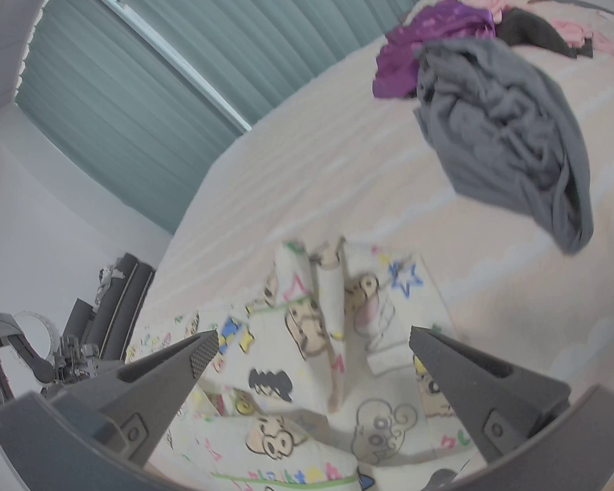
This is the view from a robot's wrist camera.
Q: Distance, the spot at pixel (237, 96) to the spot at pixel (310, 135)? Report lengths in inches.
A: 49.3 in
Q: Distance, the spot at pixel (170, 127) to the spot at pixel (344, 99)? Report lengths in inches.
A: 63.8 in
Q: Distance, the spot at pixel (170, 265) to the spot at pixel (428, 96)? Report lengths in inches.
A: 30.4 in
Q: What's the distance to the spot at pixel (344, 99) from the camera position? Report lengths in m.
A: 0.428 m
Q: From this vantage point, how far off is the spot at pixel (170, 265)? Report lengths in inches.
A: 23.7 in
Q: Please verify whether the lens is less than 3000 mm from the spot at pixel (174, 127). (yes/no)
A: yes
